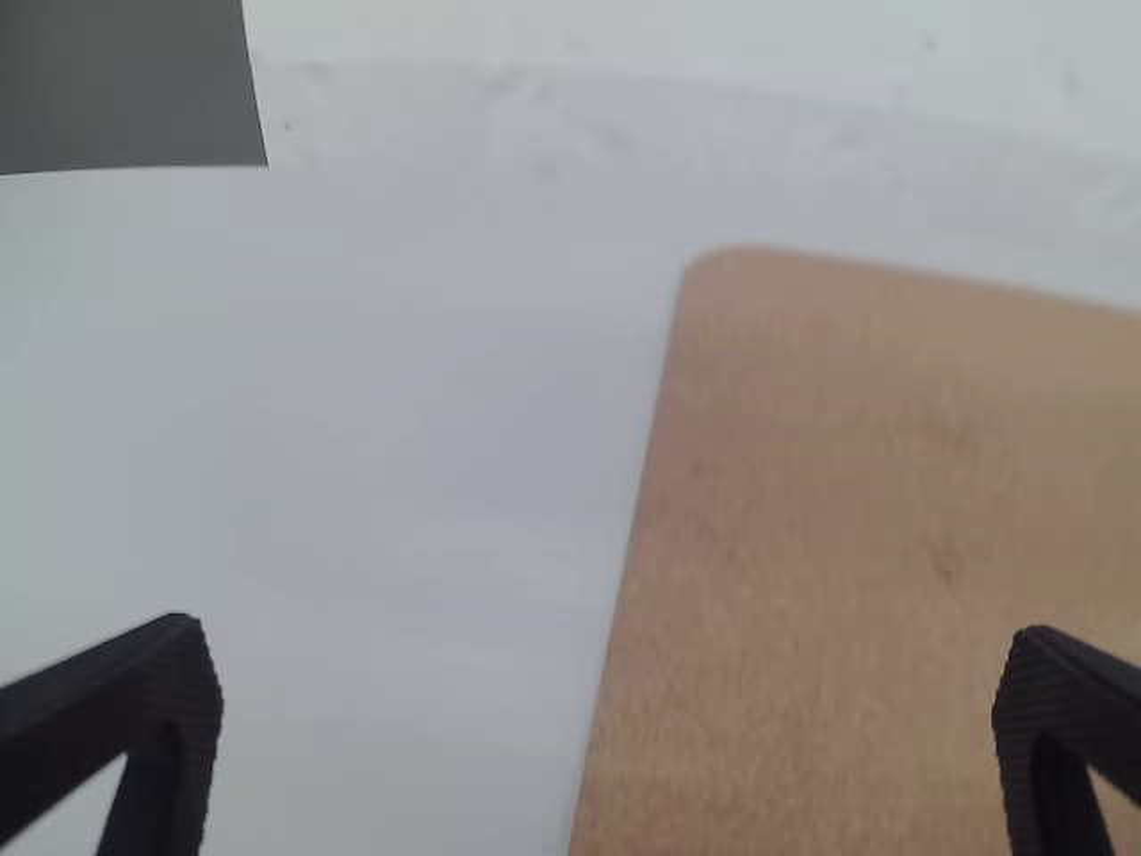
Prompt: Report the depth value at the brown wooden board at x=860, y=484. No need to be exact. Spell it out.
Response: Three hundred ninety-one millimetres.

